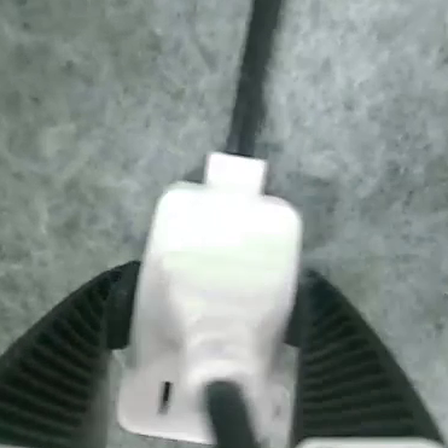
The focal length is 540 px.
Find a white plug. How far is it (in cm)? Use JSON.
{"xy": [219, 274], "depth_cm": 10.6}
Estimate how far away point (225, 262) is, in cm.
10.5
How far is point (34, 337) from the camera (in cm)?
9.7
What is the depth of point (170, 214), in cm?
10.5
